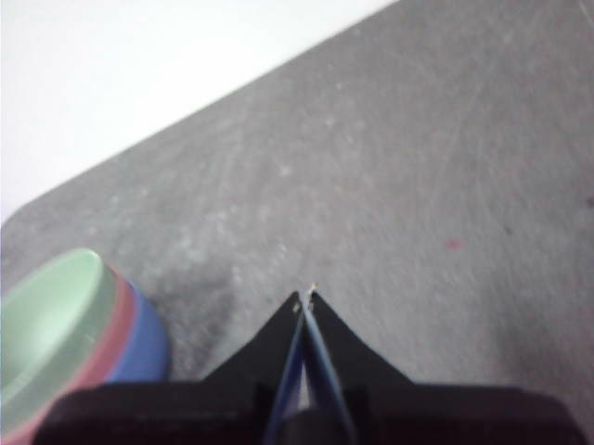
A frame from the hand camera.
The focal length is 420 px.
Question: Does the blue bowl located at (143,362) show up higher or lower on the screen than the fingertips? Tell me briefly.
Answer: The blue bowl located at (143,362) is lower in the frame.

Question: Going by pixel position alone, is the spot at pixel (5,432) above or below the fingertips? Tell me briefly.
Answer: The spot at pixel (5,432) appears below the fingertips in the photo.

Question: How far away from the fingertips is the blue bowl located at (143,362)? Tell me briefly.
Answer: Distance is 23.0 centimetres.

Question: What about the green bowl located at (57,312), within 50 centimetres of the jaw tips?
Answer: Yes

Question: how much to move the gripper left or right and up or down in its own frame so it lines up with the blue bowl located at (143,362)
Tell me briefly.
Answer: You'd move 11.9 centimetres to the left and 13.9 centimetres down.

